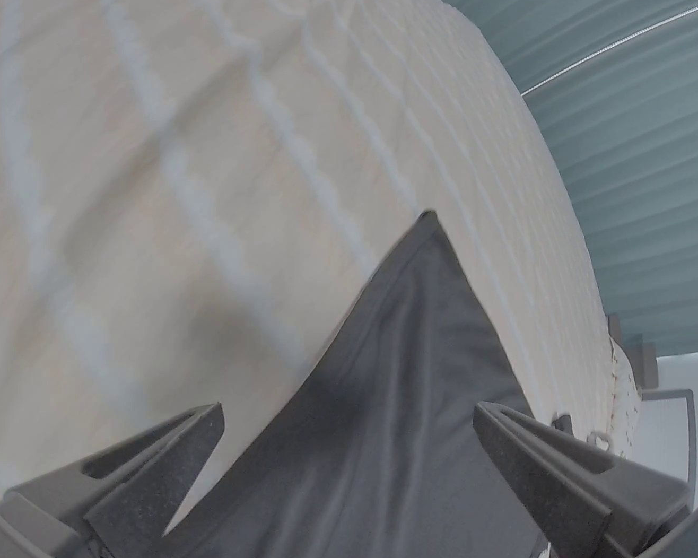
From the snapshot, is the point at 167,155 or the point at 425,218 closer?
the point at 167,155

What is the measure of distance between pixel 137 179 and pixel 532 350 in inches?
17.47

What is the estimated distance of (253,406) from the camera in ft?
0.404

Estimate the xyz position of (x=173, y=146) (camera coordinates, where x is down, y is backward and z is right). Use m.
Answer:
(-0.069, -0.119, -0.091)

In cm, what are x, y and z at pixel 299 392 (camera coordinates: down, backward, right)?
(5.8, -13.4, -2.5)

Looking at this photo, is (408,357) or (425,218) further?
(425,218)

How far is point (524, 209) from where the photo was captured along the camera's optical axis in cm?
42.2

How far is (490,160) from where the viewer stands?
1.210 ft

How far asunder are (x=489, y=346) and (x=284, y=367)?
19.2 centimetres

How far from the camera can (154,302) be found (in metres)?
0.106

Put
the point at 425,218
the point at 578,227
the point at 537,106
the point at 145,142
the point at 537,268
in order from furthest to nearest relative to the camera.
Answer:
the point at 537,106 → the point at 578,227 → the point at 537,268 → the point at 425,218 → the point at 145,142

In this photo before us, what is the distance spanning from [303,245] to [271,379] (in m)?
0.075

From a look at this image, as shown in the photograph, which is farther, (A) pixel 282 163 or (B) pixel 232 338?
(A) pixel 282 163

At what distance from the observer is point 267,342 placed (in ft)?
0.441

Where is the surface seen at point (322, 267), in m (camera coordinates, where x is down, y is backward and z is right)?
(-0.007, -0.162, -0.016)

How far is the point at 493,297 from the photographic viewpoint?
28.1 cm

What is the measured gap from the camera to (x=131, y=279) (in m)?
0.102

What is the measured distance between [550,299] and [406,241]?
38.9 centimetres

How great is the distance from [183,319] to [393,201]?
0.168 meters

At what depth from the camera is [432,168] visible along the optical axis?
25.6 cm

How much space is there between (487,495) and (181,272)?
32.0 centimetres

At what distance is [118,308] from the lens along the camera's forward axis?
9.6 cm

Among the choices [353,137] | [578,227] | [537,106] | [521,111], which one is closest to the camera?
[353,137]
